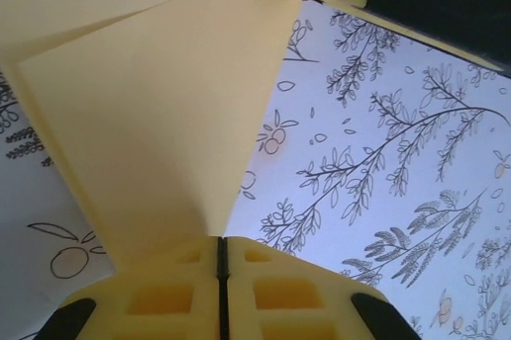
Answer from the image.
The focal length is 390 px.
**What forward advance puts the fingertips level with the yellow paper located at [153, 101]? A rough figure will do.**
2 cm

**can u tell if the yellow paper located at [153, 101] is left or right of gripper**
left

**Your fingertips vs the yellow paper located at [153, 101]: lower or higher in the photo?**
lower

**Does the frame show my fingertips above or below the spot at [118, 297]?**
above

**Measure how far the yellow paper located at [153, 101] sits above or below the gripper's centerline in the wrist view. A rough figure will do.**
up: 3 cm

